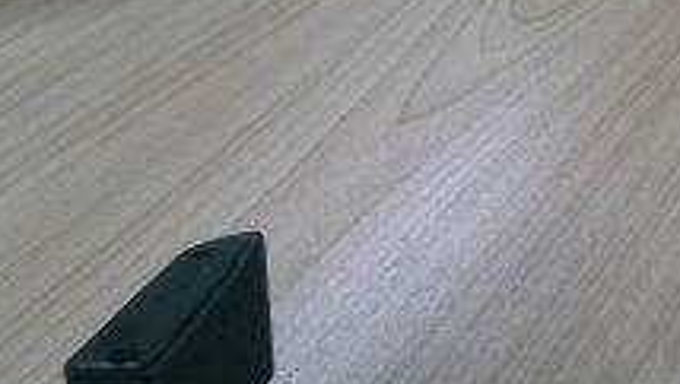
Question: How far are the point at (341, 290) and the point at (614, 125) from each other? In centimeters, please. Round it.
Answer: 7

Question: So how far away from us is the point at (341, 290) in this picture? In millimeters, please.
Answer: 132

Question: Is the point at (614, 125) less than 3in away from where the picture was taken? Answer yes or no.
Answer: no

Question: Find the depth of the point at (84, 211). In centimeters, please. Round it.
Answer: 15

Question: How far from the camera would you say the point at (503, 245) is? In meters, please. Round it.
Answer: 0.14

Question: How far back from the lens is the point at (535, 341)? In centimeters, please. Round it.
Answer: 12

